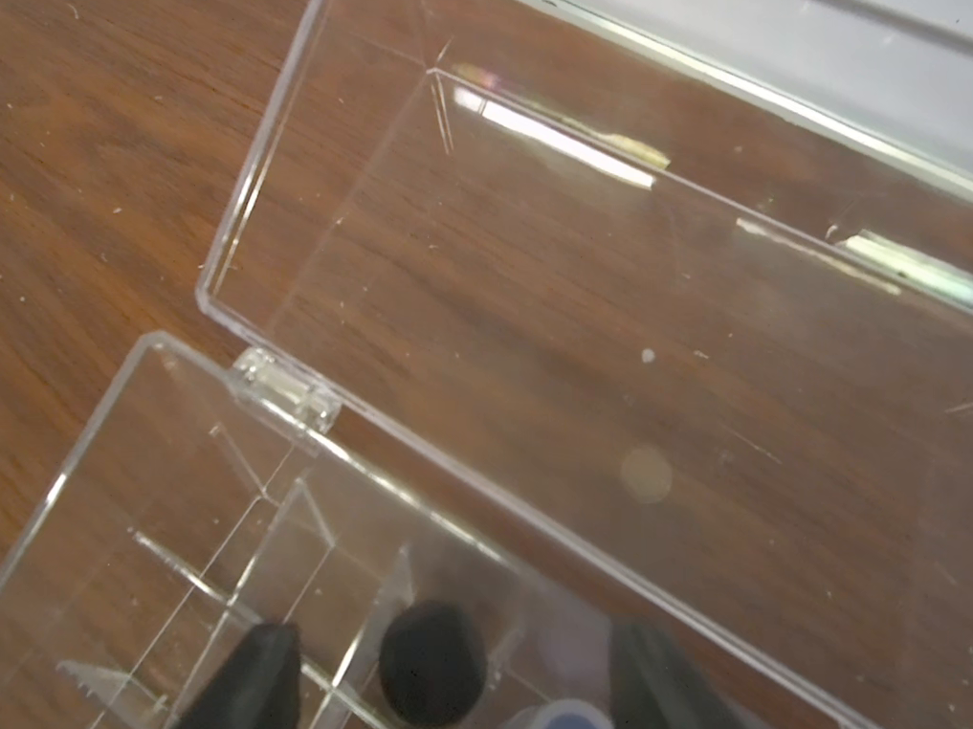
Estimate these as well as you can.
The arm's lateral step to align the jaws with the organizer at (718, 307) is 11.7 cm to the right.
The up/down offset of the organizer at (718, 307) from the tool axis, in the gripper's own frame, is 3.6 cm down.
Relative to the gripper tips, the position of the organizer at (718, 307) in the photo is higher.
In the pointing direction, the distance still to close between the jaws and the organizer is 16.9 cm.
